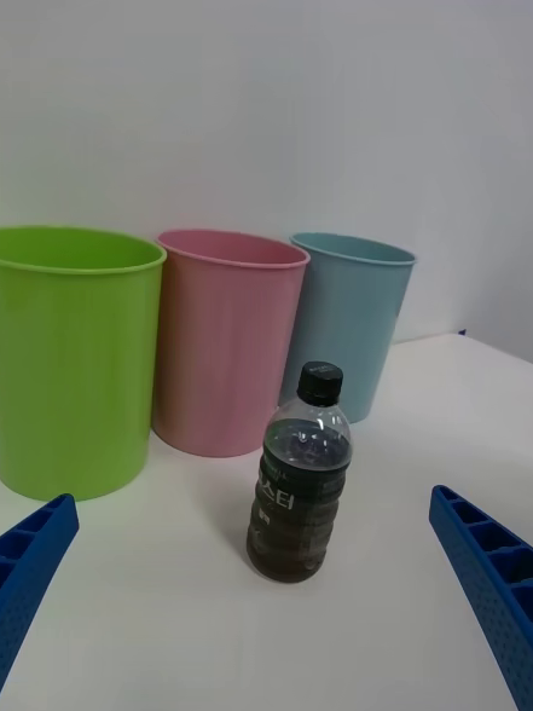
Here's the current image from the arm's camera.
Guess how far pixel 160,691 is from the lens.
(a) 29 cm
(b) 51 cm

a

Is pixel 105,272 less than 24 cm out from the lens?
(a) Yes
(b) No

b

Work out which of pixel 91,133 and pixel 51,296 is closer to the camera.
(a) pixel 91,133
(b) pixel 51,296

b

what is distance of pixel 469,445 to the camera
(a) 117 cm
(b) 63 cm

b

For this image, determine the depth of pixel 277,324.
(a) 49 cm
(b) 72 cm

a

Compute the depth of pixel 48,258 in camera coordinates.
(a) 47 cm
(b) 213 cm
(c) 100 cm

a

